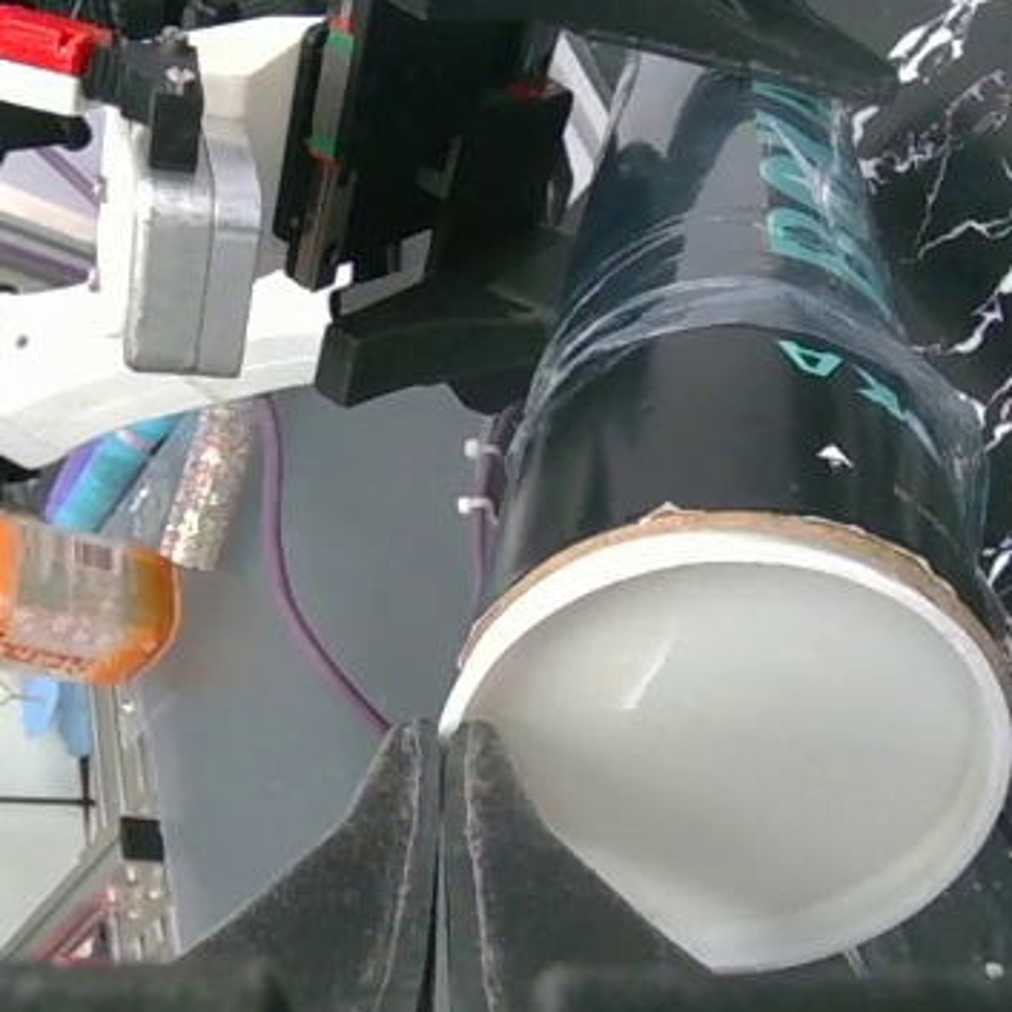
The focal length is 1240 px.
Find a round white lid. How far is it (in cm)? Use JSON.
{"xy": [749, 712], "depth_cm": 13.6}
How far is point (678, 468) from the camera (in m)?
0.138
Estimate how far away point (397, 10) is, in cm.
25.5
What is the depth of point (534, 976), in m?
0.075
